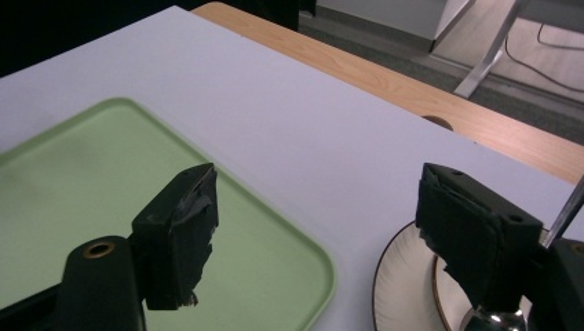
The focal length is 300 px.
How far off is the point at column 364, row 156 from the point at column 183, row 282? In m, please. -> 0.296 meters.
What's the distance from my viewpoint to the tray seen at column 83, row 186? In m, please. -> 0.326 meters.
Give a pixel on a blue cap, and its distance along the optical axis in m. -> Not in frame.
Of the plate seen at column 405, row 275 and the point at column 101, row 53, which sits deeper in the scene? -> The point at column 101, row 53.
